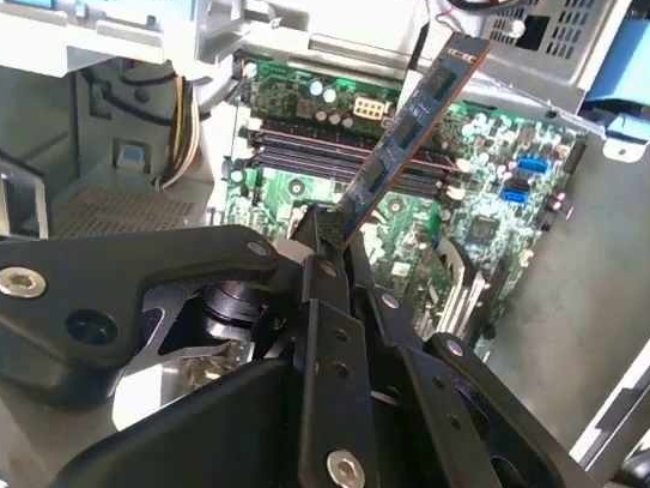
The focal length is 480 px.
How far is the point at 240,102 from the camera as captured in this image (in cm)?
31.7

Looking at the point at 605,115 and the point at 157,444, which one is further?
the point at 605,115

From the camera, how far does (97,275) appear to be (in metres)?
0.076

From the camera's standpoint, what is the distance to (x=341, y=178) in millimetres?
340

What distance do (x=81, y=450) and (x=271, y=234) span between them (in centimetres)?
30.4

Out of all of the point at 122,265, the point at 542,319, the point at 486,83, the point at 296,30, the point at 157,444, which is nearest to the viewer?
the point at 157,444

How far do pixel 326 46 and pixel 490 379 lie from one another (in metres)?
0.267

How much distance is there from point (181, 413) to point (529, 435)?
68 mm

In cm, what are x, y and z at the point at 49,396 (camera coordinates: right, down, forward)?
(-3.7, 2.0, 6.2)

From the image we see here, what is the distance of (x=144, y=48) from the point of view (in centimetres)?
16.1

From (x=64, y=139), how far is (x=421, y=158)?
239 millimetres

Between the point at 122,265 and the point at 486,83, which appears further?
the point at 486,83

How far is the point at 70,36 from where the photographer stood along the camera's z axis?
0.160 m

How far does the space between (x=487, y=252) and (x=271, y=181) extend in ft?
0.590

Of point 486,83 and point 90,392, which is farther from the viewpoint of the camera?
point 486,83

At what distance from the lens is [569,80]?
0.673 ft

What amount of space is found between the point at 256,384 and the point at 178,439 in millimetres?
19

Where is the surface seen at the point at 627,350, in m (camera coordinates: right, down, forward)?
(0.175, 0.062, 0.273)

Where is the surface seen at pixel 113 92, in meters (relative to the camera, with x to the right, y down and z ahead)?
(-0.143, -0.102, 0.319)

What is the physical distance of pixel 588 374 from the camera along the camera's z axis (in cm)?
30.1

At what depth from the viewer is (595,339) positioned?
0.301m

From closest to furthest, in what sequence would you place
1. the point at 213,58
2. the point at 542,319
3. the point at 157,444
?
the point at 157,444 < the point at 213,58 < the point at 542,319

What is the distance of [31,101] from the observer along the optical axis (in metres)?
0.255
